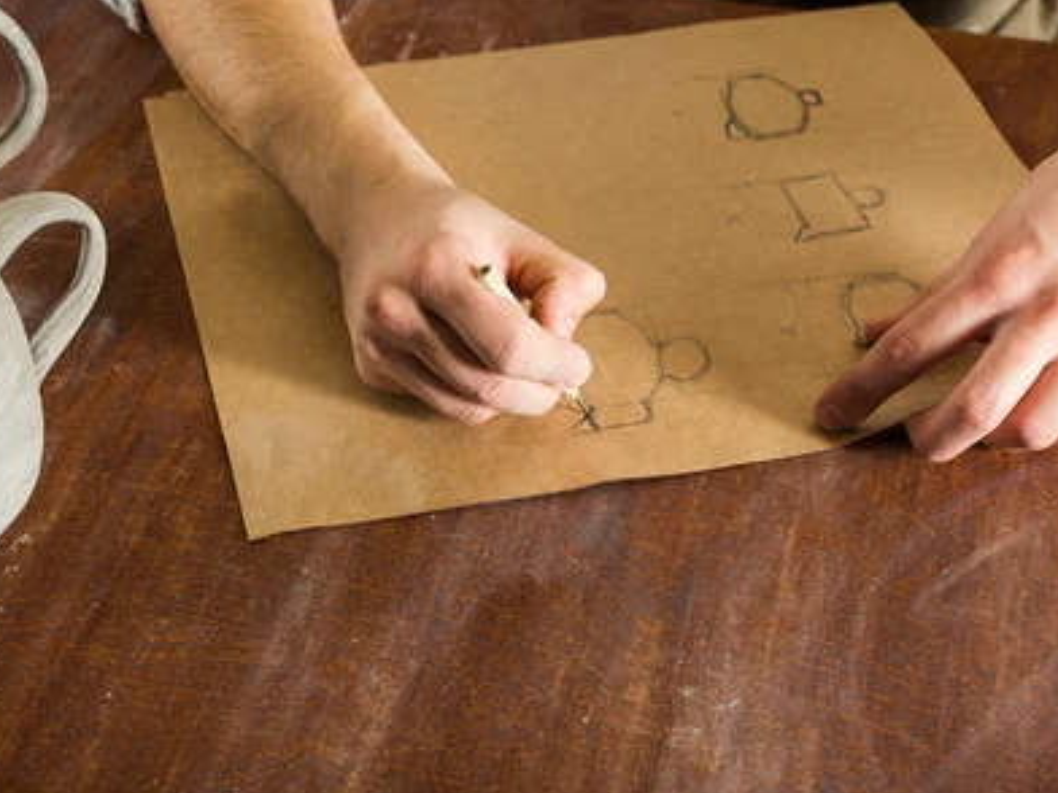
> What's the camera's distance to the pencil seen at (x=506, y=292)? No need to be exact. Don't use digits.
nine hundred thirty-three millimetres
